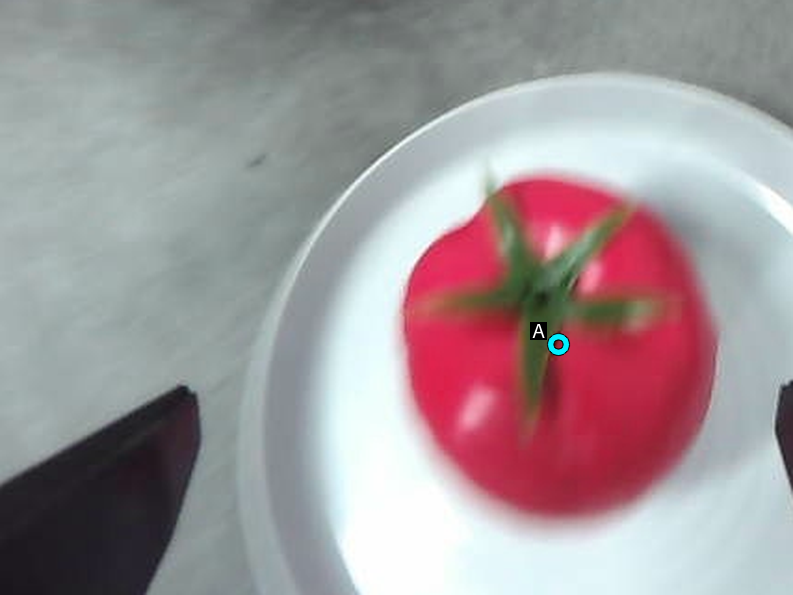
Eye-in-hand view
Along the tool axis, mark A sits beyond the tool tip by 5.3 centimetres.
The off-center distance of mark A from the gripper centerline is 1.4 centimetres right.
